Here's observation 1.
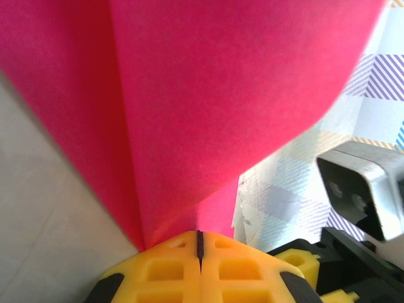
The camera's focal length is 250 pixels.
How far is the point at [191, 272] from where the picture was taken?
6.4 centimeters
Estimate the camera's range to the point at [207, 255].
7.2 centimeters
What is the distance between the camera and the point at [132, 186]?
6.4 centimeters
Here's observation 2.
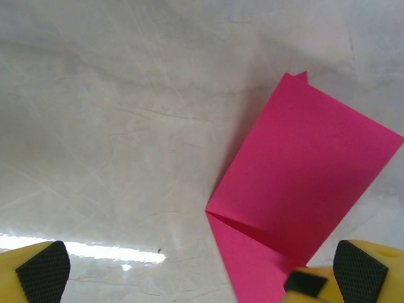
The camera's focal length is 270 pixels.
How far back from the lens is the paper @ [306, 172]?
16.6 centimeters
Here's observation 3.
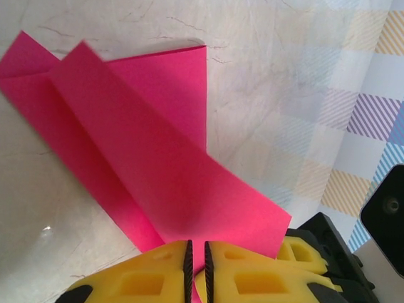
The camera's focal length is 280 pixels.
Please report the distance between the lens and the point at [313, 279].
6.6 centimeters
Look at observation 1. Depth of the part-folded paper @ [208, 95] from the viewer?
7.2 centimeters
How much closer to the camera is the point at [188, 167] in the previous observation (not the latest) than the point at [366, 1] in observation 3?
18.7 centimeters
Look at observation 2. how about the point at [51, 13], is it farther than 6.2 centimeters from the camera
yep
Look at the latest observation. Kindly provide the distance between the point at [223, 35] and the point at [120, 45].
5.8 centimeters
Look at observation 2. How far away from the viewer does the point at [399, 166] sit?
29.0 centimeters
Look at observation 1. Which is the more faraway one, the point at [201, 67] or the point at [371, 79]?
the point at [371, 79]
